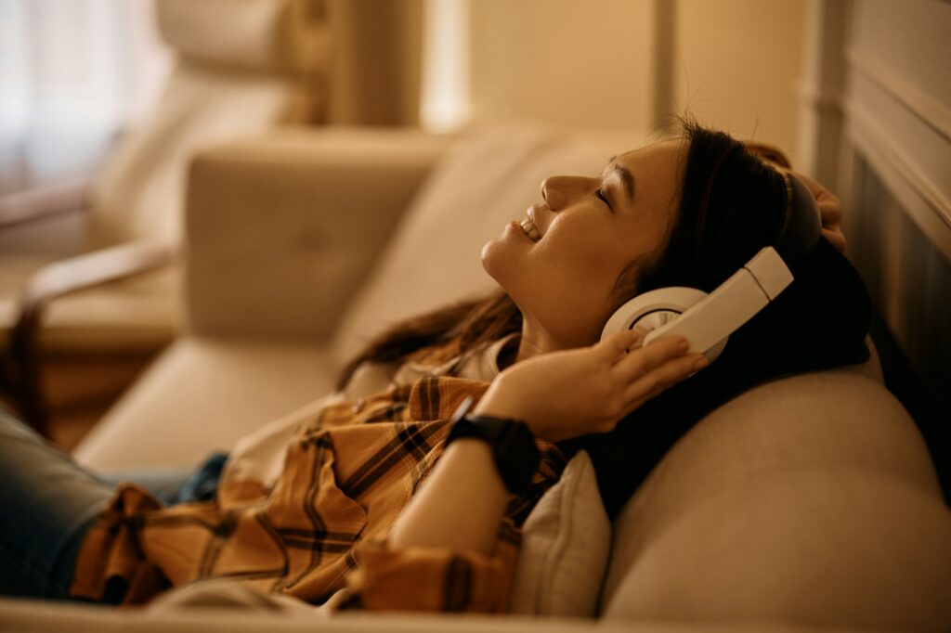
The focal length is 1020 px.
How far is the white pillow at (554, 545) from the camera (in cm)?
73.2
